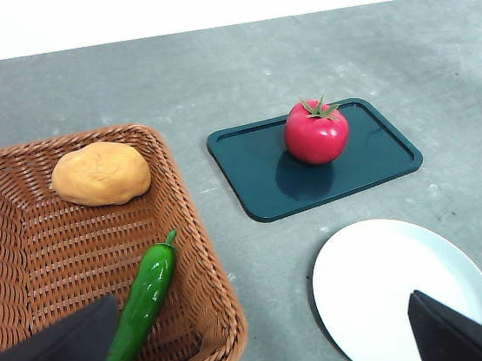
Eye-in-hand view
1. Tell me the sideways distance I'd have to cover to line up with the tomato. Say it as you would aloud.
right by six centimetres
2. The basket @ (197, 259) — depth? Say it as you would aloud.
thirty-six centimetres
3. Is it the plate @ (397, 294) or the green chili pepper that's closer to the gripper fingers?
the green chili pepper
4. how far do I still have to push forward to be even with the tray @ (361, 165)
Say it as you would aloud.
forty-two centimetres
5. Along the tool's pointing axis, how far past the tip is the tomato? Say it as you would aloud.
thirty-eight centimetres
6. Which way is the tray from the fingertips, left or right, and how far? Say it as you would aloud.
right by thirteen centimetres
